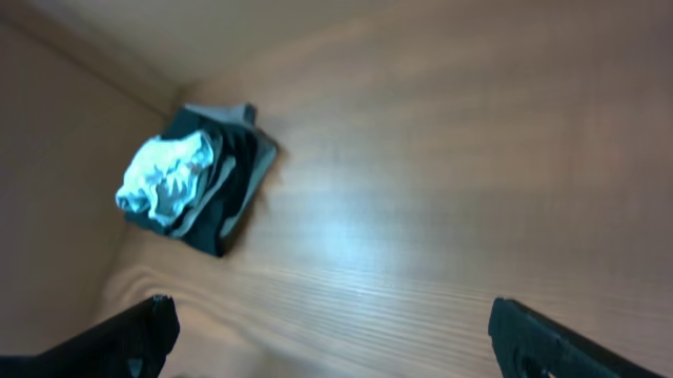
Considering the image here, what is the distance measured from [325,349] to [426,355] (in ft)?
0.465

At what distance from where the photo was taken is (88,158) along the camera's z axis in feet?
2.822

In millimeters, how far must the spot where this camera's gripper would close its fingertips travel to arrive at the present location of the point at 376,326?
379

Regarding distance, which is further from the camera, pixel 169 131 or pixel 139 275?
pixel 139 275

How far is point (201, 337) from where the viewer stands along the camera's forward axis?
60.4cm

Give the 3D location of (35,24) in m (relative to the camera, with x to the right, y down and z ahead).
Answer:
(-0.695, -0.382, 0.790)

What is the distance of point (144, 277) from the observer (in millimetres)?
772

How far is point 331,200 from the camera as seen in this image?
1.834ft

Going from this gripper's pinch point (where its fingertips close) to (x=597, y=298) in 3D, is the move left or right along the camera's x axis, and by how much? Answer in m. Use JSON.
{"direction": "right", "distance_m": 0.259}

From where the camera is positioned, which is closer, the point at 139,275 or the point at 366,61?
the point at 366,61

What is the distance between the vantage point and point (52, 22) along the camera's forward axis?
81.1cm

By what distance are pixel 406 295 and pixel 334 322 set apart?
0.367 feet

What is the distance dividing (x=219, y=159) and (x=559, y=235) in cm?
54.0

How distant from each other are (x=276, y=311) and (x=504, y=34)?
54.3cm

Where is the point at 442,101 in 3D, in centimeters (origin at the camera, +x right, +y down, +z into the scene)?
(16.4, -13.1, 51.3)

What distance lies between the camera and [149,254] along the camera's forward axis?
79.6cm

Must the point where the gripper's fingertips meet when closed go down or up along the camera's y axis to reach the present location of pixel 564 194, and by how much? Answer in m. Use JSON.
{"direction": "up", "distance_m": 0.027}

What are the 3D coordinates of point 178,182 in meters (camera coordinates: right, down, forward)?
(-0.279, -0.010, 0.612)

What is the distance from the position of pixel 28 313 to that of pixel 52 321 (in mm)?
50

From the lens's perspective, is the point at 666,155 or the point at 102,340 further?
the point at 666,155

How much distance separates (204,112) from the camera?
28.44 inches

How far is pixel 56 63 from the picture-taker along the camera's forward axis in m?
0.815

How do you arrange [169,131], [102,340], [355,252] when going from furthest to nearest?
[169,131] > [355,252] > [102,340]

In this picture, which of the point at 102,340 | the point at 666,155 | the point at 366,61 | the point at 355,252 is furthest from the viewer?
the point at 366,61

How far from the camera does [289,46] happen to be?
31.35 inches

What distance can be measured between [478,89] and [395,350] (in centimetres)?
37.1

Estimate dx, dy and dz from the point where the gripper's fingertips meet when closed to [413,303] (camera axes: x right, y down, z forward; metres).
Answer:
(0.101, 0.110, 0.330)
